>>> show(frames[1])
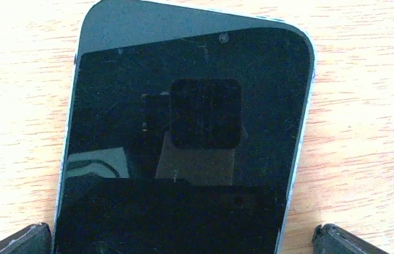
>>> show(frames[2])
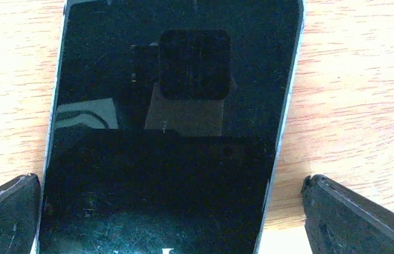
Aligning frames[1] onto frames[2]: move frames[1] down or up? up
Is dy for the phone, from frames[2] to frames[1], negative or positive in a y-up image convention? negative
